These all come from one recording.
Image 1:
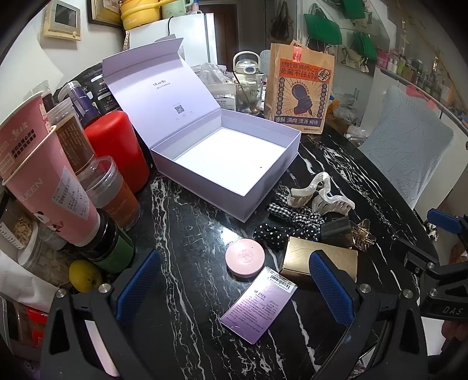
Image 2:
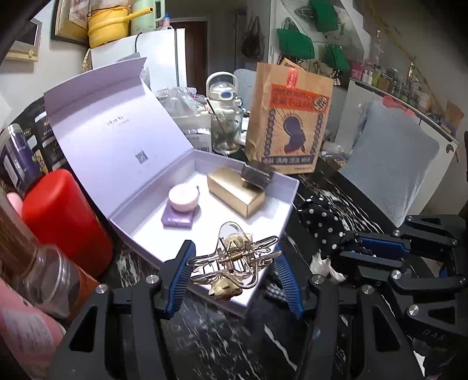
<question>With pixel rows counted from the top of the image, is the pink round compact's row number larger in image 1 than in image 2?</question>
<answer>yes</answer>
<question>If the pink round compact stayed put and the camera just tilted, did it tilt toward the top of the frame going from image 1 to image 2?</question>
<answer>no</answer>
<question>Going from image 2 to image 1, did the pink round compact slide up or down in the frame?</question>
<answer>down</answer>
